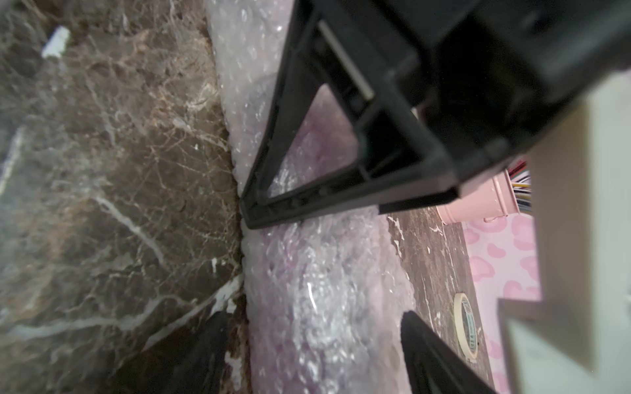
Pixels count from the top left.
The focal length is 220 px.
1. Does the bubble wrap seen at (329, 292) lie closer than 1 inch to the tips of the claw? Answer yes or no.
Yes
